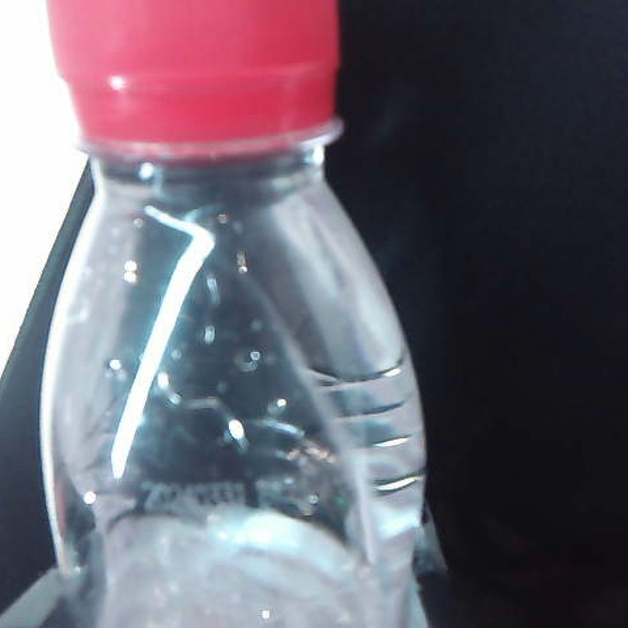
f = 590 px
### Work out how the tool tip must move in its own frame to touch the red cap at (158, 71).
1.9cm to the left, 6.2cm up, 5.2cm forward

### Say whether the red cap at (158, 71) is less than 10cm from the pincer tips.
yes

